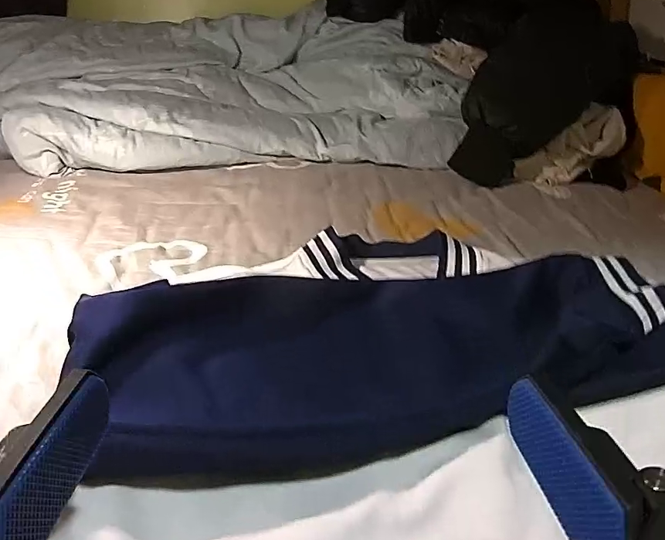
The spot at pixel (x=557, y=300) and the bed sheet at (x=231, y=201): distance? [cm] Leave out the unit.
=> 43.4
Tell me the distance between the camera and the spot at pixel (x=171, y=251). [cm] Leave out the unit.
=> 50.8
How far from the camera would you say the spot at pixel (x=557, y=300) is? [cm] Leave out the unit.
=> 40.2
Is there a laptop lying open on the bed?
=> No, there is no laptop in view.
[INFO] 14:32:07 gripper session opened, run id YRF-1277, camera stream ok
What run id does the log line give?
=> YRF-1277
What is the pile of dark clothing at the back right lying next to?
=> It is lying next to the rumpled pale grey-blue quilt.
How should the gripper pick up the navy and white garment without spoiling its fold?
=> Grip the folded layers together gently and lift slowly, keeping the garment level so that it doesn't unfold.
Hey, which is nearer the camera, the bed sheet at (x=231, y=201) or the spot at pixel (x=408, y=110)?
=> bed sheet at (x=231, y=201)
